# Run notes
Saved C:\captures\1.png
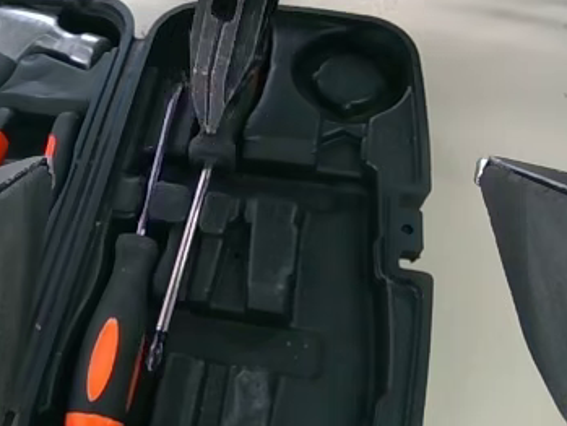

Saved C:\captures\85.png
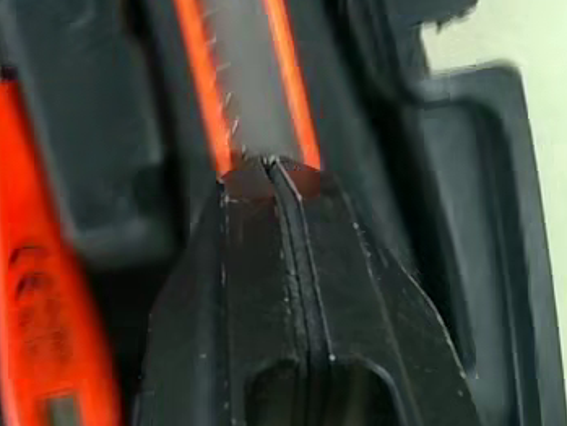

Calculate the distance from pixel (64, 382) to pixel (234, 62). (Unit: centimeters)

~5.8 centimetres

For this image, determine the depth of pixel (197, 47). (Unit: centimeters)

~9.9 centimetres

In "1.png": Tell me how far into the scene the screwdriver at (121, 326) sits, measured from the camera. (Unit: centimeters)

~24.5 centimetres

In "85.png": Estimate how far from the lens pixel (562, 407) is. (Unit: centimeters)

~10.2 centimetres

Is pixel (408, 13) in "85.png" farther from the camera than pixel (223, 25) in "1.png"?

nope

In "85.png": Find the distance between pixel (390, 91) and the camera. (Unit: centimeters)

~9.8 centimetres

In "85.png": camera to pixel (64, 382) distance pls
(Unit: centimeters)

~10.2 centimetres

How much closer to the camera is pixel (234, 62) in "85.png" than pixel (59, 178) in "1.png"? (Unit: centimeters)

17.4 centimetres

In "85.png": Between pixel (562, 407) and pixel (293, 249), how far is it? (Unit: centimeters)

~5.6 centimetres

